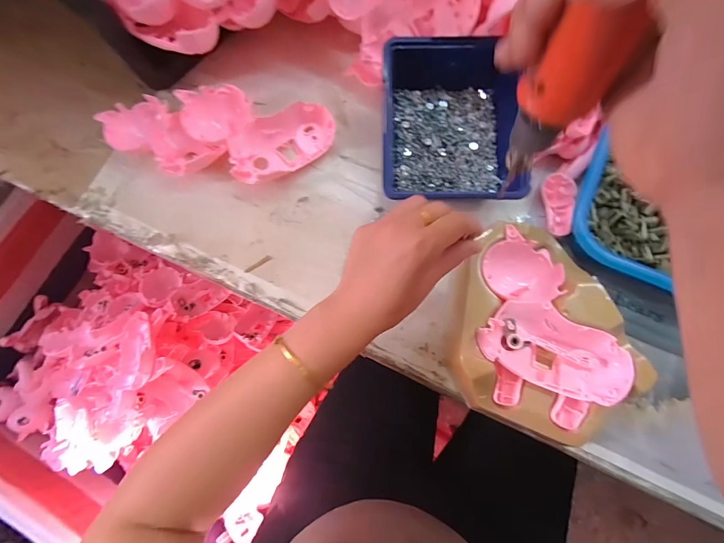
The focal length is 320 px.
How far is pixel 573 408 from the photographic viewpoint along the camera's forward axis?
292mm

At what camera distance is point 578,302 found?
11.30 inches

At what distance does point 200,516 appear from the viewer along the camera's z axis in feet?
0.769

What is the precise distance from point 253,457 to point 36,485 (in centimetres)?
73.1

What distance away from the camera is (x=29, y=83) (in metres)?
0.395

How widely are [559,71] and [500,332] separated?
226 mm

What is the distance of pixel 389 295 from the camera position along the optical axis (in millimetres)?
231

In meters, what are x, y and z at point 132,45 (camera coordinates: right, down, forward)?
(-0.250, -0.246, 0.352)

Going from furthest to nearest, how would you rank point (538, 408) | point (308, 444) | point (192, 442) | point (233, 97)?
point (308, 444)
point (233, 97)
point (538, 408)
point (192, 442)

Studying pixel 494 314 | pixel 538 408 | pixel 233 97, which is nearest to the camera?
pixel 494 314

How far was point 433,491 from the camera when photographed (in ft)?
1.520

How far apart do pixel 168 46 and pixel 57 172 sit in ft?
0.645

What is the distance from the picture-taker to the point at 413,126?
36.4 cm

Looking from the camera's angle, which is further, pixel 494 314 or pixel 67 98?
pixel 67 98

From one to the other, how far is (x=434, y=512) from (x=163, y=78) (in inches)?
26.23

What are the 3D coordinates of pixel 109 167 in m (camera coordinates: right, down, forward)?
(-0.299, -0.124, 0.383)

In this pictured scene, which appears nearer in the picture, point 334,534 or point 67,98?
point 334,534

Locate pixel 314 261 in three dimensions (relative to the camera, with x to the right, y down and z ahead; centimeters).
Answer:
(-5.2, -1.1, 35.7)

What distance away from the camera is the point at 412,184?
0.356 meters

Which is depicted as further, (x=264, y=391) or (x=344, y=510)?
(x=344, y=510)

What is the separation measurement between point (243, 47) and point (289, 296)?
1.127 feet

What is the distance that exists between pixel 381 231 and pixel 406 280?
0.139 ft

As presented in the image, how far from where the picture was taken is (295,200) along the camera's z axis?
36.9 centimetres
